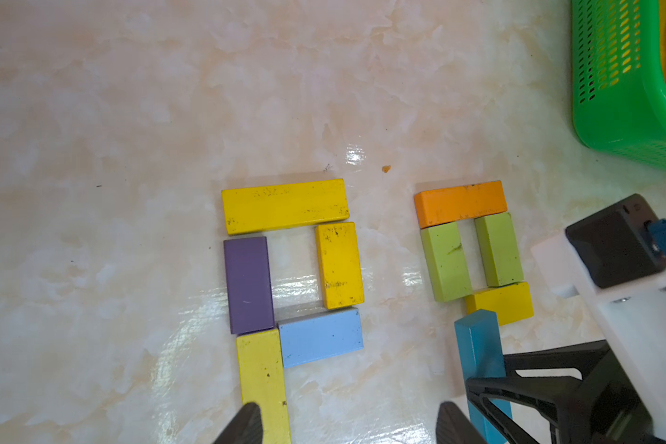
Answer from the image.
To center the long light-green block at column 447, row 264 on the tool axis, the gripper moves 8 centimetres to the right and 5 centimetres down.
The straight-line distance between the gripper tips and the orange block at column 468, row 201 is 23 centimetres.
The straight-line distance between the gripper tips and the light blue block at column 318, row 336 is 13 centimetres.
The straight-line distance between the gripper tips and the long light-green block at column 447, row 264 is 19 centimetres.
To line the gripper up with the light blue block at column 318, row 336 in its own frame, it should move 2 centimetres to the left and 7 centimetres down.
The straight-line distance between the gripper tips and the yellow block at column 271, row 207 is 16 centimetres.
